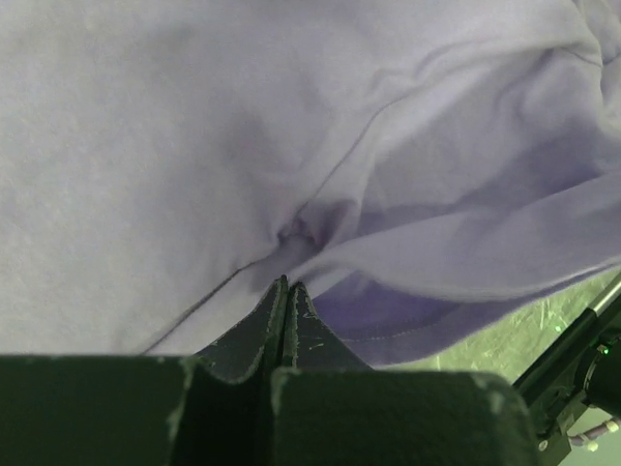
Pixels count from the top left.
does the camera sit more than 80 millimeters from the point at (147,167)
Yes.
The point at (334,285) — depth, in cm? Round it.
About 20 centimeters.
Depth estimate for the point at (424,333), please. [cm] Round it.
About 21 centimeters.
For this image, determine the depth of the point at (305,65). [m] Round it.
About 0.17 meters.
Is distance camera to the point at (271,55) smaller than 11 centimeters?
No.
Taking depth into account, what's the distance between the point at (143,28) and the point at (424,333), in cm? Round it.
About 19 centimeters.
